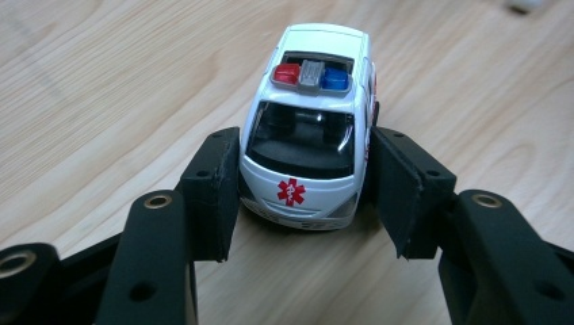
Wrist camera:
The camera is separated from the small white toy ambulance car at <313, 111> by 0.087 meters.
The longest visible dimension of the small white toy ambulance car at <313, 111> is 0.068 meters.
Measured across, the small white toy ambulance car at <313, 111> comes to 0.037 meters.
